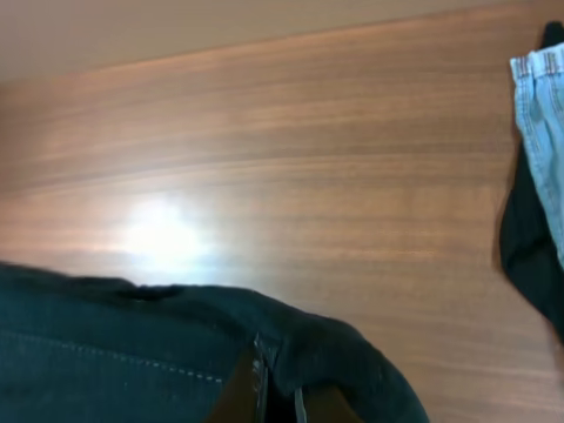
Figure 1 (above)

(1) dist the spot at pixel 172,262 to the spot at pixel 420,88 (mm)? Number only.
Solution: 449
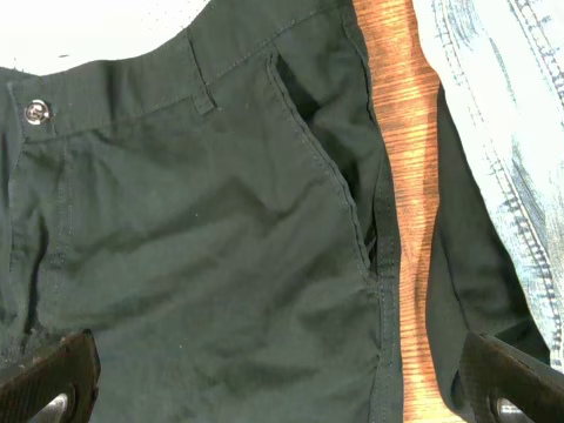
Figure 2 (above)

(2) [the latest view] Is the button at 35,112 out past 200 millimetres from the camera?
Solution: Yep.
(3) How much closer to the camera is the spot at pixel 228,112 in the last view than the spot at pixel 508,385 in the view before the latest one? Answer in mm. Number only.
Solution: 176
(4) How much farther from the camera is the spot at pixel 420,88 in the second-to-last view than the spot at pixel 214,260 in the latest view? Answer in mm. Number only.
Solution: 309
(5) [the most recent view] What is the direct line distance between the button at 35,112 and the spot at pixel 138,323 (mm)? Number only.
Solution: 156
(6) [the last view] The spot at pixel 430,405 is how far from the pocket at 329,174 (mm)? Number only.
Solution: 150
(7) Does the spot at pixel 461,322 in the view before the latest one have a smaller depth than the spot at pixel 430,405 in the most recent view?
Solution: Nope.
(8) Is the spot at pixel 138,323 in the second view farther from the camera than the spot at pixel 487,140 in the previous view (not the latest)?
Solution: Nope.
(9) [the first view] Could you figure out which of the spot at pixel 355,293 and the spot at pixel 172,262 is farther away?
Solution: spot at pixel 172,262
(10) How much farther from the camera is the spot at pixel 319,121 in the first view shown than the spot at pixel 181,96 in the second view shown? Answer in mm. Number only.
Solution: 345
